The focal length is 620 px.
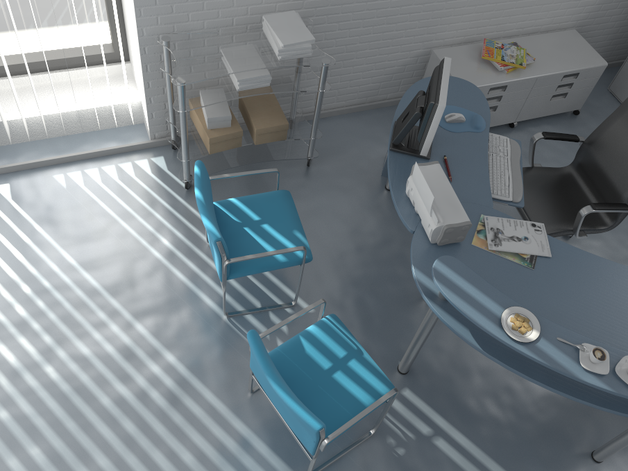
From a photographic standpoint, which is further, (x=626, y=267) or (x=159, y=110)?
(x=159, y=110)

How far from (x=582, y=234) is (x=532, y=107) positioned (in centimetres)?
136

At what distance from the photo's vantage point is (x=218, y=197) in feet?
12.4

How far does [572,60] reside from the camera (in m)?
4.28

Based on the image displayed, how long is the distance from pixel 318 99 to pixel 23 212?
181cm

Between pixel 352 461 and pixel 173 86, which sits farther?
pixel 173 86

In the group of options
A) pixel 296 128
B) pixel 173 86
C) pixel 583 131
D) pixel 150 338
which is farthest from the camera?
pixel 583 131

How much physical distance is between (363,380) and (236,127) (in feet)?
5.41

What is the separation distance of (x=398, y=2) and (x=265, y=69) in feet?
3.39

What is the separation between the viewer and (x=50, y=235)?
3.47m

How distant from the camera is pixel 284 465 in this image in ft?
9.44

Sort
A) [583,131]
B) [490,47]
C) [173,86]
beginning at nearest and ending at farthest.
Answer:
[173,86] → [490,47] → [583,131]

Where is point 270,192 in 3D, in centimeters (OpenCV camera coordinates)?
(-23, -23, 333)

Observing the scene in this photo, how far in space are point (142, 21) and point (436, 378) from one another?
8.02 feet

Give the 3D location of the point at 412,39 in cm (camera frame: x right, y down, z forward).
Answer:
(66, -131, 409)

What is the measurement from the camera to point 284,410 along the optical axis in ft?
8.43

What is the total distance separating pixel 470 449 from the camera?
9.94ft

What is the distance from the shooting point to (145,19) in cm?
326

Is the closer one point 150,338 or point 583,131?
point 150,338

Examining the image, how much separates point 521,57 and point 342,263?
1.92 m

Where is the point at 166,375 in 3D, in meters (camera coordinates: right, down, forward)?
(-0.73, 0.69, 3.07)

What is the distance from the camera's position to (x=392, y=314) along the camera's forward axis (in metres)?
3.44

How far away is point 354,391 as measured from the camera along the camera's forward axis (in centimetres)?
271
